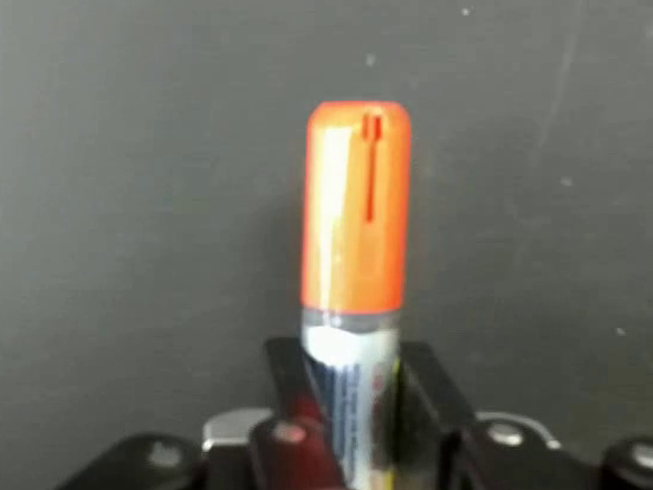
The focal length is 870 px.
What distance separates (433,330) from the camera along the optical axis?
0.761ft

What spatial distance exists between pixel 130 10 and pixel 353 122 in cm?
7.9

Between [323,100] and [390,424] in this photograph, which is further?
[323,100]

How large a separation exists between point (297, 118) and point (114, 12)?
50mm

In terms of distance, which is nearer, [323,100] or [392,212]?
[392,212]

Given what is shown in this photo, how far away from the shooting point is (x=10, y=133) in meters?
0.206

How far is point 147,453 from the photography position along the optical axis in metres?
0.115

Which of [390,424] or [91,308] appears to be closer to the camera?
[390,424]

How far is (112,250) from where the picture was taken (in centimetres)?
21.6

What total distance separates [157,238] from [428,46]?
80 mm

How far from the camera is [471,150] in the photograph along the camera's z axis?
22.3cm

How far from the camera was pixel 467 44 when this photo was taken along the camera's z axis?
21.7 centimetres

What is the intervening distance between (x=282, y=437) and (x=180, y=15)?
0.388 ft

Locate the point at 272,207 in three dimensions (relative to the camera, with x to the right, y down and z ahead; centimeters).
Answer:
(-1.4, -0.9, 21.9)

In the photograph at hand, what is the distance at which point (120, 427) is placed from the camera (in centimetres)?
22.7

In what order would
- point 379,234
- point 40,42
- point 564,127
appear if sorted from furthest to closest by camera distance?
1. point 564,127
2. point 40,42
3. point 379,234

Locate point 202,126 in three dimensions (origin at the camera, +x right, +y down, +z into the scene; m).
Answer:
(-0.031, -0.029, 0.212)

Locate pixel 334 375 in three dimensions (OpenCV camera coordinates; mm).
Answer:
(1, 24, 160)

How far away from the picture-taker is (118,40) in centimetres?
20.5

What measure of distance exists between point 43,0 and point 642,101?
0.477 ft

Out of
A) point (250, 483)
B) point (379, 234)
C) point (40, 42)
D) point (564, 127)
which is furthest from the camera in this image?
point (564, 127)

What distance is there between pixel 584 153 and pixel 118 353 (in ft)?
0.417

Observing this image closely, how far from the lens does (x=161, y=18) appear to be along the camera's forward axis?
0.205m
